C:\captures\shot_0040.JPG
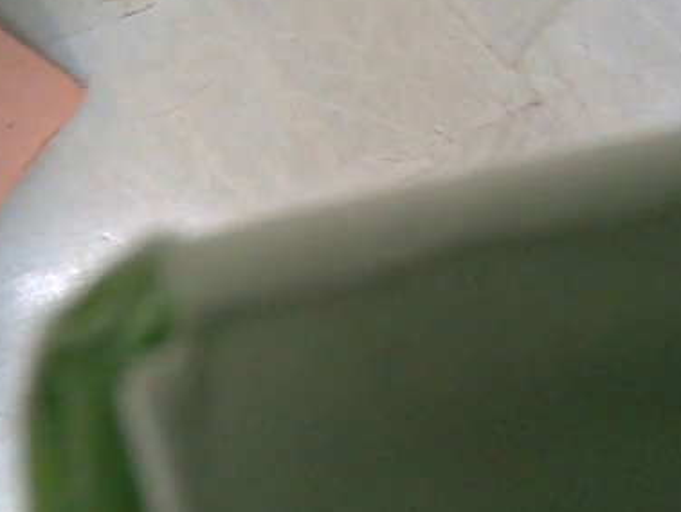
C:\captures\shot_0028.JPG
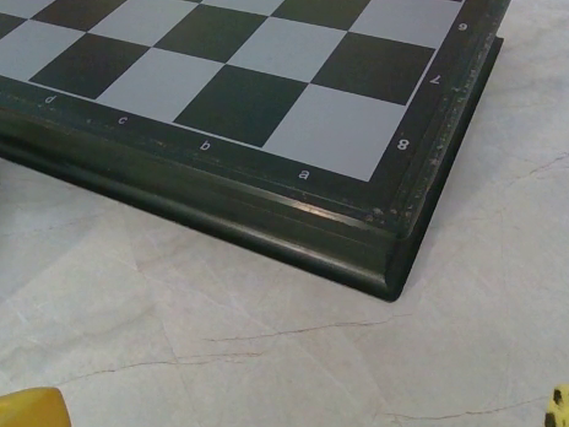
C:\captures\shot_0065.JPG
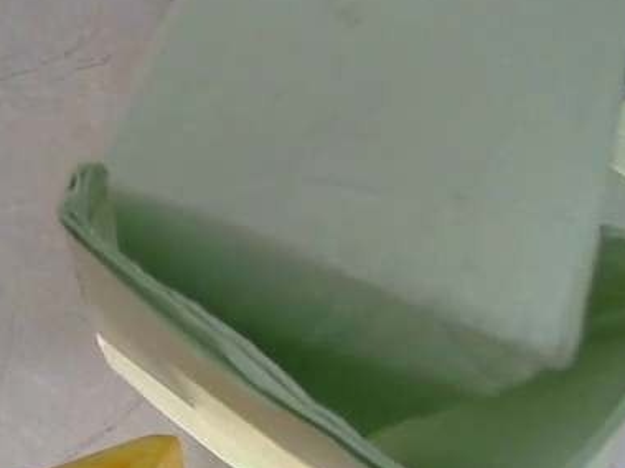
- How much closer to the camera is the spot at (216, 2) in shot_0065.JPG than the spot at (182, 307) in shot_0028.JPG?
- 5.1 inches
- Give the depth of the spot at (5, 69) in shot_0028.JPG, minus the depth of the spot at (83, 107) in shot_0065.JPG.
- 2.1 inches
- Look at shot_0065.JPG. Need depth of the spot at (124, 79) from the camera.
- 6.9 inches
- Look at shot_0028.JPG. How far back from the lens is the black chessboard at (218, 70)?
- 8.1 inches
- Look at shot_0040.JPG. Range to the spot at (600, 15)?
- 8.6 inches
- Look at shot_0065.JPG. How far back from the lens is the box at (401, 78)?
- 2.1 inches
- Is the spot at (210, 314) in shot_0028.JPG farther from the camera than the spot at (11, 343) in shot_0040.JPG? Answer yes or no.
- No
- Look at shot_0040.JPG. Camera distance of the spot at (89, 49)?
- 7.0 inches
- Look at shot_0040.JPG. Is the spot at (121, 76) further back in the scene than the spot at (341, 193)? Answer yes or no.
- No
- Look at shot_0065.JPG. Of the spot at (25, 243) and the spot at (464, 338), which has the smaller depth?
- The spot at (464, 338)
